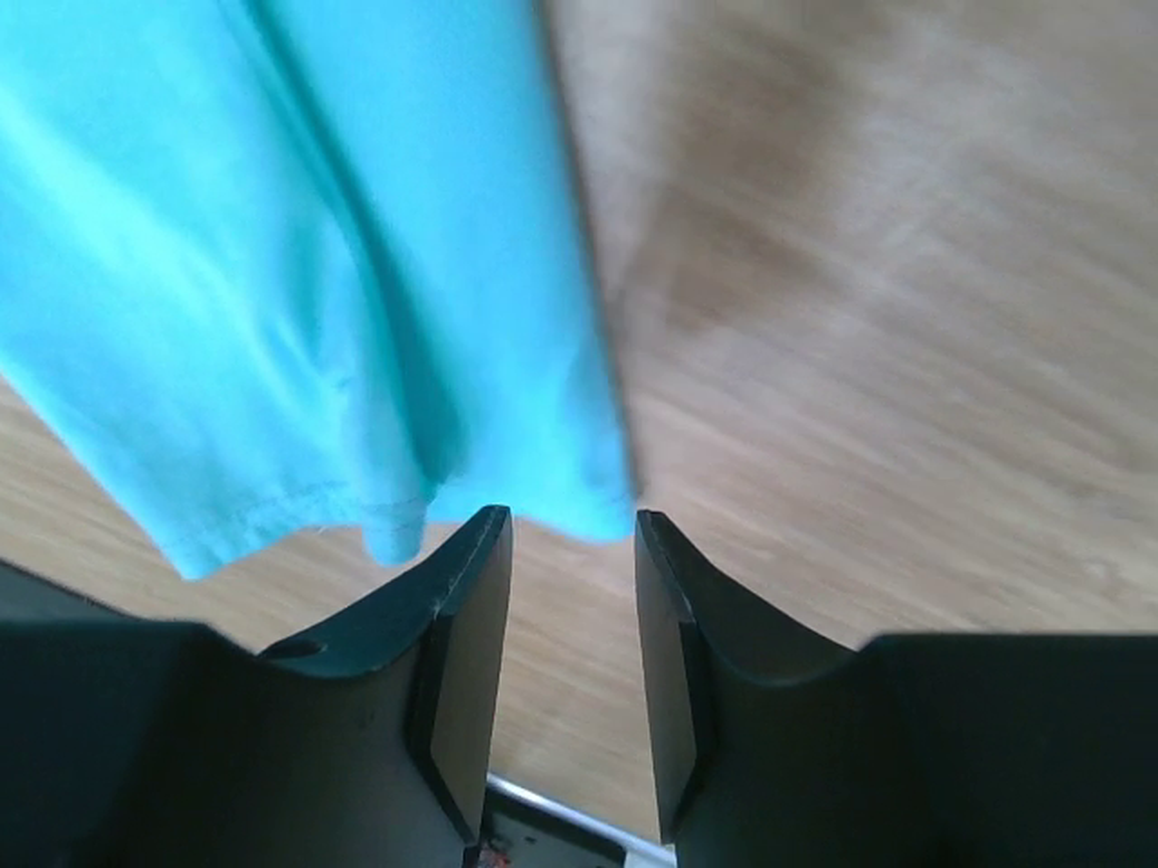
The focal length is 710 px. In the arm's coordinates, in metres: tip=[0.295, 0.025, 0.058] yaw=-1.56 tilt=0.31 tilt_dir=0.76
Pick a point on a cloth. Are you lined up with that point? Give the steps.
Cloth: at (299, 297)
Going straight down, the gripper lands at: (608, 402)
Offset right in the picture ≈ -0.073 m
Offset up in the picture ≈ 0.029 m
Picture right, in the arm's axes = (cos(yaw), sin(yaw)) = (cos(-1.56), sin(-1.56)) = (0.011, -1.000)
Picture up, in the arm's axes = (-sin(yaw), cos(yaw)) = (1.000, 0.011)
Move = offset right * picture right + offset up * picture up = -0.073 * (0.011, -1.000) + 0.029 * (1.000, 0.011) = (0.028, 0.073) m
New position = tip + move = (0.295, 0.025) + (0.028, 0.073) = (0.323, 0.098) m
Length of the move = sqrt(0.028^2 + 0.073^2) = 0.078 m
Lined up (within 0.02 m)? 0.078 >= 0.02, so no
